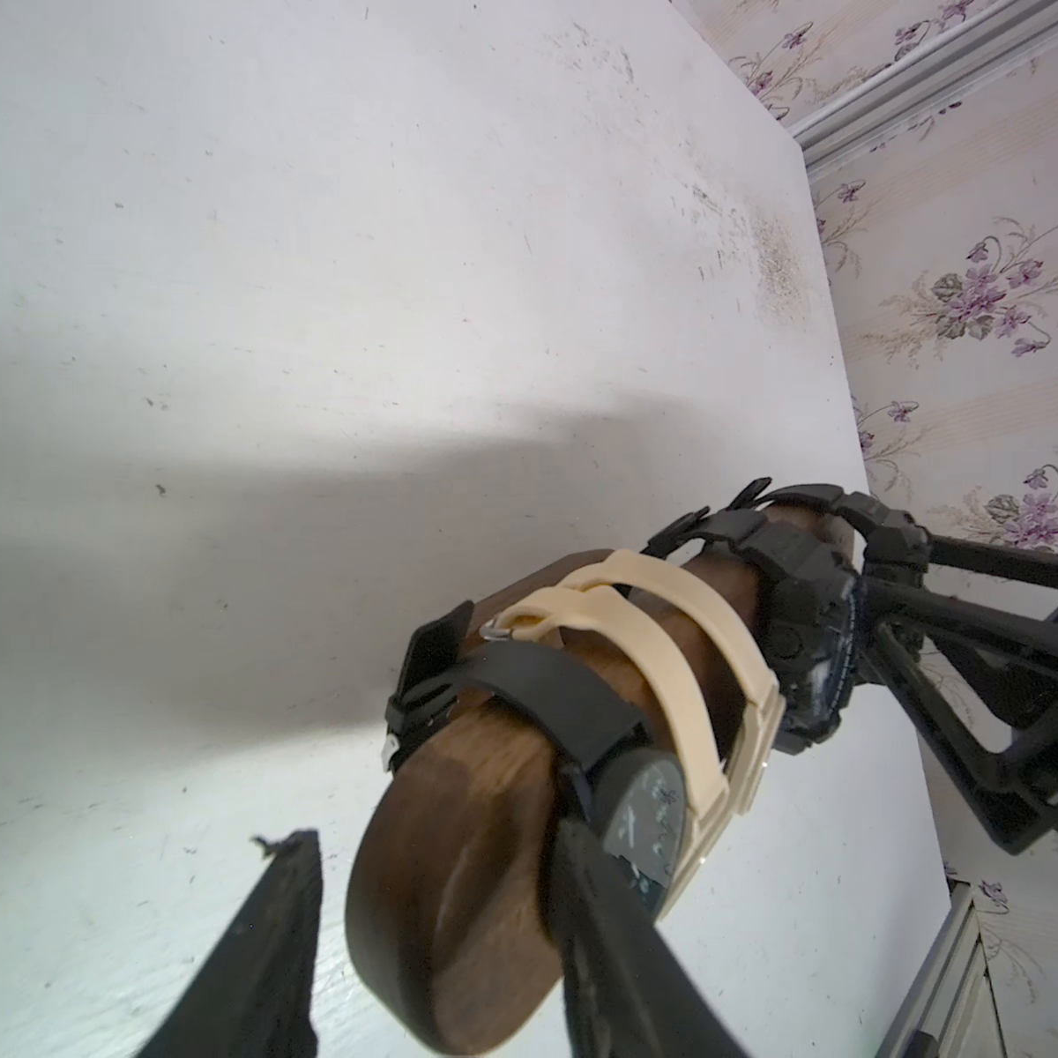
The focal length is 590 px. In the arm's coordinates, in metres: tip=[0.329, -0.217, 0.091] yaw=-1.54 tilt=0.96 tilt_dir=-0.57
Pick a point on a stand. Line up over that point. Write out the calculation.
Stand: pixel (450, 916)
Going straight down, the gripper lands at: (443, 857)
Gap right in the picture ≈ -0.001 m
Gap up in the picture ≈ -0.007 m
Picture right, in the arm's axes = (cos(yaw), sin(yaw)) = (cos(-1.54), sin(-1.54)) = (0.031, -1.000)
Picture up, in the arm's axes = (-sin(yaw), cos(yaw)) = (1.000, 0.031)
Move = gap right * picture right + gap up * picture up = -0.001 * (0.031, -1.000) + (-0.007) * (1.000, 0.031) = (-0.007, 0.001) m
Goal = tip + move = (0.329, -0.217) + (-0.007, 0.001) = (0.322, -0.216) m
Length of the move = sqrt((-0.007)^2 + 0.001^2) = 0.007 m
Lined up before moving (within 0.02 m)? 0.007 < 0.02, so yes
